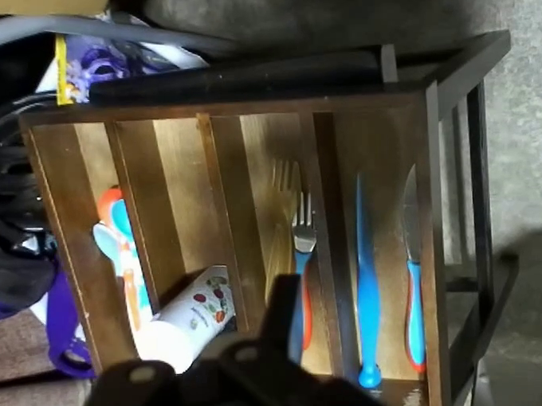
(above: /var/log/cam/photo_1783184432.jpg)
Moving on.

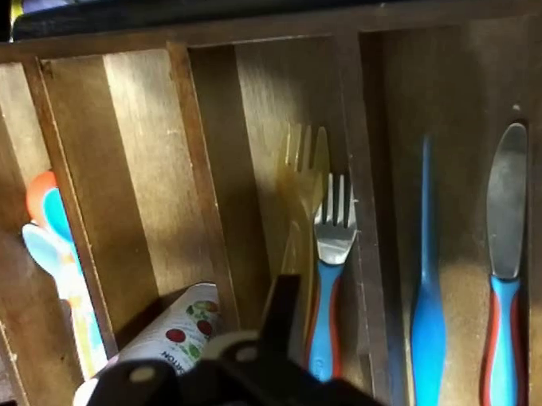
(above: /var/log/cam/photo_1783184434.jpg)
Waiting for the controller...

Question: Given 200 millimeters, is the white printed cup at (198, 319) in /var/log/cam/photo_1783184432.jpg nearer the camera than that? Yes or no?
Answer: No

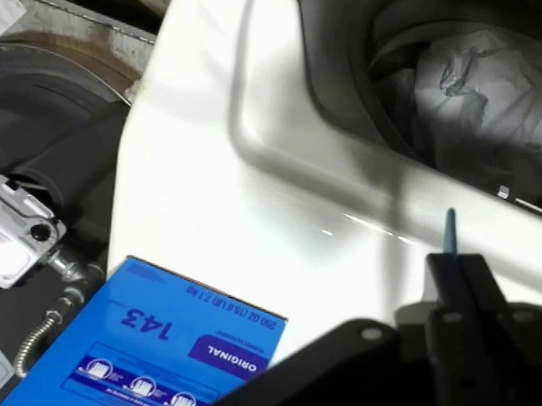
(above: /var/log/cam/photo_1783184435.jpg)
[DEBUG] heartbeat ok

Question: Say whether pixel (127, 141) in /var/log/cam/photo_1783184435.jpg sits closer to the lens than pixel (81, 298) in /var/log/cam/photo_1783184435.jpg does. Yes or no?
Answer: Yes

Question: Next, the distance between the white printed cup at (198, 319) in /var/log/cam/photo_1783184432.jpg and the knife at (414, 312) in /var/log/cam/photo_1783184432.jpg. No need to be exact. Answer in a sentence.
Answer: The actual distance between the white printed cup at (198, 319) in /var/log/cam/photo_1783184432.jpg and the knife at (414, 312) in /var/log/cam/photo_1783184432.jpg is close to 152 millimeters.

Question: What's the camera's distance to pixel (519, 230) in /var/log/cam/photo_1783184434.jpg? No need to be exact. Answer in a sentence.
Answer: As far as I can tell, pixel (519, 230) in /var/log/cam/photo_1783184434.jpg is 229 millimeters from the camera.

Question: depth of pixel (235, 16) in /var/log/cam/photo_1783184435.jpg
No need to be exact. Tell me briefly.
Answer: The scene depth at pixel (235, 16) in /var/log/cam/photo_1783184435.jpg is 456 millimeters.

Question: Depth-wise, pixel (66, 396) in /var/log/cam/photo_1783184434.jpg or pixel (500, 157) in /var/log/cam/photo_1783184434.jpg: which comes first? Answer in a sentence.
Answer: Between pixel (66, 396) in /var/log/cam/photo_1783184434.jpg and pixel (500, 157) in /var/log/cam/photo_1783184434.jpg, the one closer to the camera is pixel (500, 157) in /var/log/cam/photo_1783184434.jpg.

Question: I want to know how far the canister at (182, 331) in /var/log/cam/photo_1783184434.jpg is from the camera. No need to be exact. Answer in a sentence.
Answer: From the lens, the canister at (182, 331) in /var/log/cam/photo_1783184434.jpg is about 294 millimeters away.

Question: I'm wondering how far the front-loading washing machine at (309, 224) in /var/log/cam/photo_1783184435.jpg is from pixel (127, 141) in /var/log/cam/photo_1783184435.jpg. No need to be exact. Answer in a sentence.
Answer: The actual distance between pixel (127, 141) in /var/log/cam/photo_1783184435.jpg and the front-loading washing machine at (309, 224) in /var/log/cam/photo_1783184435.jpg is close to 166 millimeters.

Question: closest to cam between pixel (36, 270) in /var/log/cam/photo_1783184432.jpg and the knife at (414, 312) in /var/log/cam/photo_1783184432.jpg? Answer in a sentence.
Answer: Checking pixel (36, 270) in /var/log/cam/photo_1783184432.jpg against the knife at (414, 312) in /var/log/cam/photo_1783184432.jpg, the one with less depth is the knife at (414, 312) in /var/log/cam/photo_1783184432.jpg.

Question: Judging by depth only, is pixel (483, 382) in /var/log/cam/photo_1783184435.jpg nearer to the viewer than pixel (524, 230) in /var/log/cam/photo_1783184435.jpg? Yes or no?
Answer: Yes

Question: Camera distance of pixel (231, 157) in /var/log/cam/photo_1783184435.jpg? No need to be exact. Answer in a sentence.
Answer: The distance between the lens and pixel (231, 157) in /var/log/cam/photo_1783184435.jpg is 463 millimeters.

